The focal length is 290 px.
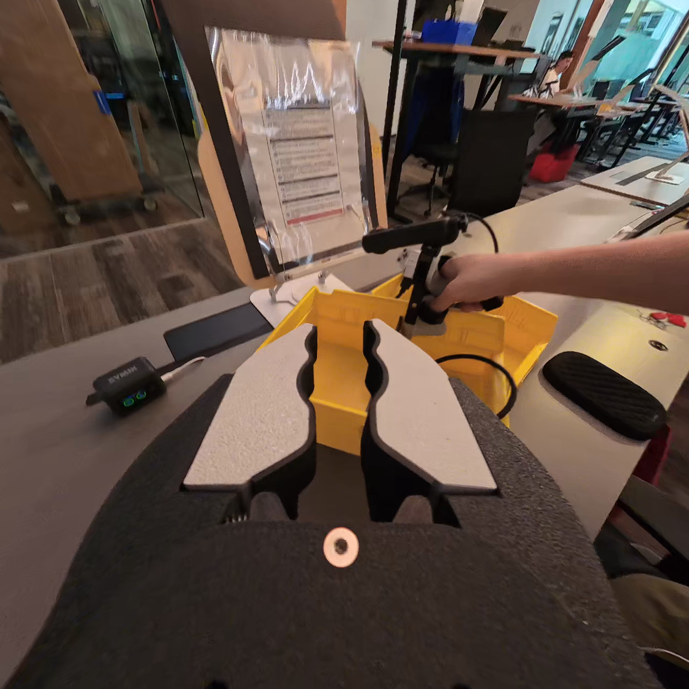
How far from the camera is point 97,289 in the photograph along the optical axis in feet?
6.015

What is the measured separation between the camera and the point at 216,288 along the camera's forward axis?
1905mm

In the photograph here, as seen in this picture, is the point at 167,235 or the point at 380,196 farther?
the point at 167,235

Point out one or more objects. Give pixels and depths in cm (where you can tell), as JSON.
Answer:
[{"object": "yellow bin", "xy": [335, 410], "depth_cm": 28.7}, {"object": "clear sign stand", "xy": [298, 149]}, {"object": "small black switch", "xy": [126, 385], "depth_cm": 42.5}, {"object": "grey table", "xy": [74, 466], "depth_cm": 39.5}]

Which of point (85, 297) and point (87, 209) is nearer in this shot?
point (85, 297)

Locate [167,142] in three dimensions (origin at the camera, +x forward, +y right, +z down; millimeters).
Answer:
(4052, -2478, -2835)

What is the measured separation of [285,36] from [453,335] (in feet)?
1.585

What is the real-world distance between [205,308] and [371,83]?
5.681 metres

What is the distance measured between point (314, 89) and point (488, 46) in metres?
2.915

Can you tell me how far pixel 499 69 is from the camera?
2247mm

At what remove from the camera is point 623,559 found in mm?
412

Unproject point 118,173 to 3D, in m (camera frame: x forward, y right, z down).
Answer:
(2.336, -1.822, -1.385)

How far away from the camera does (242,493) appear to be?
0.062 metres

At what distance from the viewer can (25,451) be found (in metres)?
0.405

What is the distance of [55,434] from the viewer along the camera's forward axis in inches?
16.74

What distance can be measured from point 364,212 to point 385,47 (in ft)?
8.324

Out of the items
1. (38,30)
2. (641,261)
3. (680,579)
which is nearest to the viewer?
(641,261)

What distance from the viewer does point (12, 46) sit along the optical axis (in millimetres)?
1735
